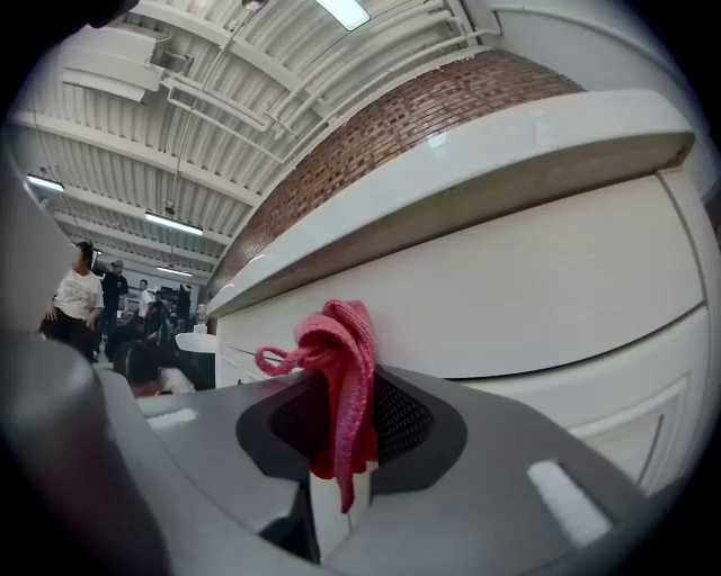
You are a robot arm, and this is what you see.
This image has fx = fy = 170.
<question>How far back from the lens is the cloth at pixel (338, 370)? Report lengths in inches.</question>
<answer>3.9 in</answer>
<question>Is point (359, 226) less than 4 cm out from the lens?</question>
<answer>no</answer>
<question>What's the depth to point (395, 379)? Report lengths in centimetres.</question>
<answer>8.4 cm</answer>
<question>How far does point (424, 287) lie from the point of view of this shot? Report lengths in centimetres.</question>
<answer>10.3 cm</answer>
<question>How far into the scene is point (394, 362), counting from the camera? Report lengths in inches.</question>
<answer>4.2 in</answer>
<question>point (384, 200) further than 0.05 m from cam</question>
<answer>yes</answer>
